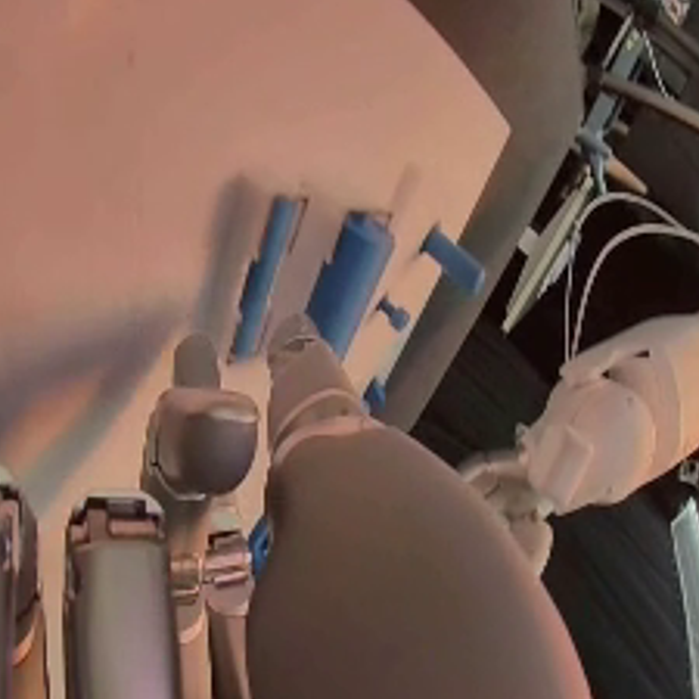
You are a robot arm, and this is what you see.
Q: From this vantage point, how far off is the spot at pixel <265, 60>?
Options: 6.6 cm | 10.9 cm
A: 10.9 cm
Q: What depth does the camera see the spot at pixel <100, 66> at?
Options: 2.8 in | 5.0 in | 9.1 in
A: 2.8 in
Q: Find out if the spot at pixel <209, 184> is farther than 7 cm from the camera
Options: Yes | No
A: Yes
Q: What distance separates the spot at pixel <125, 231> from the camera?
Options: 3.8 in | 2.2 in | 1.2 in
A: 3.8 in
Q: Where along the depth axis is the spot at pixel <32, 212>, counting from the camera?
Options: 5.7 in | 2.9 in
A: 2.9 in
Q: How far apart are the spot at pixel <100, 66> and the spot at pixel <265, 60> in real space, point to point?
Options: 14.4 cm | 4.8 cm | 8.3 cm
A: 4.8 cm
